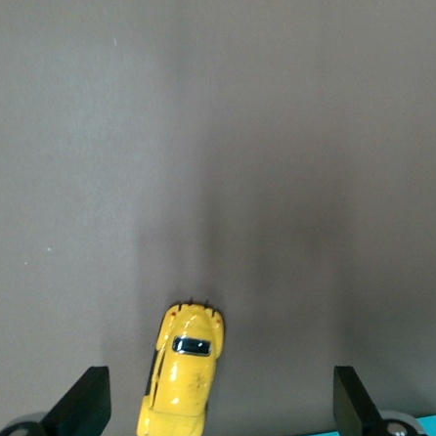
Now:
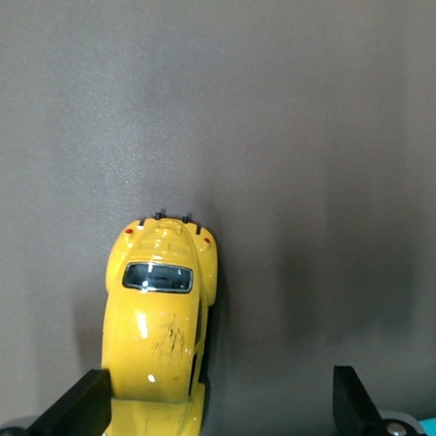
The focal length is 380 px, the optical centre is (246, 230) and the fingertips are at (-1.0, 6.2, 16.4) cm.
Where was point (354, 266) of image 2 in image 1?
[301, 333]
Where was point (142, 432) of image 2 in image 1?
[170, 432]
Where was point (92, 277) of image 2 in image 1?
[144, 334]
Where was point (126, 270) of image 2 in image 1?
[173, 340]
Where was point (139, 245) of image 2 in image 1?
[180, 325]
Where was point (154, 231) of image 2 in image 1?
[188, 315]
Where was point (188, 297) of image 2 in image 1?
[208, 358]
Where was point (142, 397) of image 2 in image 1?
[174, 413]
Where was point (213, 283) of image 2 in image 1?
[220, 346]
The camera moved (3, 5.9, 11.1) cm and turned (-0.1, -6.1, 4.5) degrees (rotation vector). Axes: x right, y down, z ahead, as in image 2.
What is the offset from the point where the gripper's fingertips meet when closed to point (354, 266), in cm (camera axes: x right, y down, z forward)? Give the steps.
Same point in image 1: (301, 333)
Lens distortion: small
Without the rotation = (301, 333) rotated by (0.1, 6.1, -4.5) degrees = (351, 328)
Parallax in y = 328 - 266 = 62 px
Pixels from centre = 328 - 230 = 98 px
Depth = (focal length × move down - pixels from centre × move ahead) / parallax = (380 × 5.9 - 98 × 11.1) / 62 = (2242 - 1087.8) / 62 = 1154.2 / 62 = 18.6 cm
Right of the camera = (x - centre x) × depth / focal length = (354 - 246) × 18.6 / 380 = 5.3 cm
Down from the camera = (y - centre y) × depth / focal length = (266 - 230) × 18.6 / 380 = 1.8 cm
From the fingertips = (right, down, depth) - fingertips = (5.3, 1.8, 18.6) - (-1.0, 6.2, 16.4) = (6.3, -4.4, 2.2) cm
Between the fingers? no
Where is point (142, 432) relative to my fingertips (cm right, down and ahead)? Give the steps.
Same point in image 1: (170, 432)
Lens distortion: small
Without the rotation = (170, 432) rotated by (0.1, 6.1, -4.5) degrees = (227, 432)
Parallax in x = 227 - 142 = 85 px
Pixels from centre = 227 - 246 = -19 px
Depth = (focal length × move right - pixels from centre × move ahead) / parallax = (380 × 3 - (-19) × 11.1) / 85 = (1140 - (-210.9)) / 85 = 1350.9 / 85 = 15.9 cm
Right of the camera ≈ -4.4 cm
Down from the camera ≈ 8.6 cm
From the fingertips = (right, down, depth) - fingertips = (-4.4, 8.6, 15.9) - (-1.0, 6.2, 16.4) = (-3.4, 2.4, -0.5) cm
Between the fingers? no
